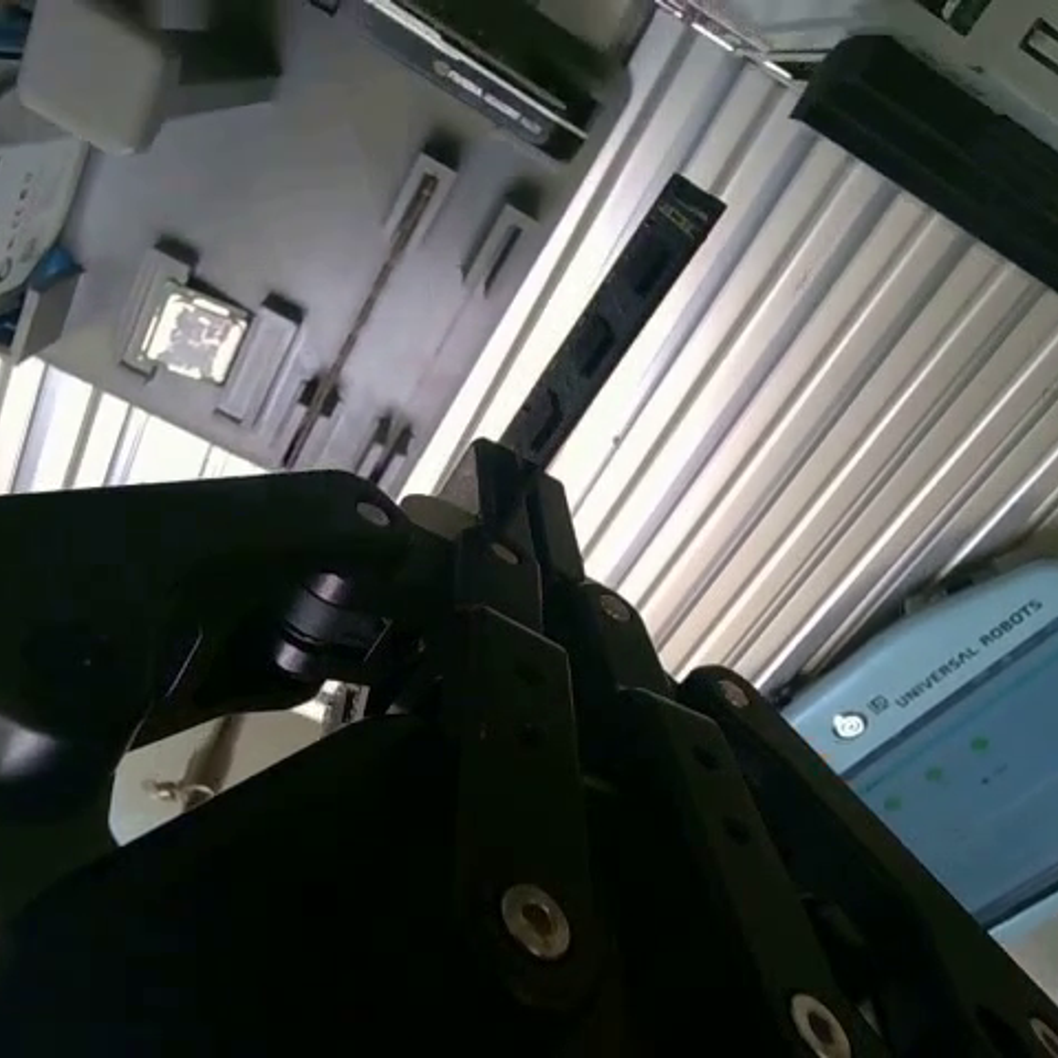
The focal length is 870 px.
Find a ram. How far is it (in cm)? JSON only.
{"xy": [622, 309], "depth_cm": 14.1}
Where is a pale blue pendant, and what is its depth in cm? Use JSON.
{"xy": [1008, 730], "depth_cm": 43.3}
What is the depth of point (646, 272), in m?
0.137
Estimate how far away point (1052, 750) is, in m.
0.438
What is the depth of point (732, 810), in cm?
8.2
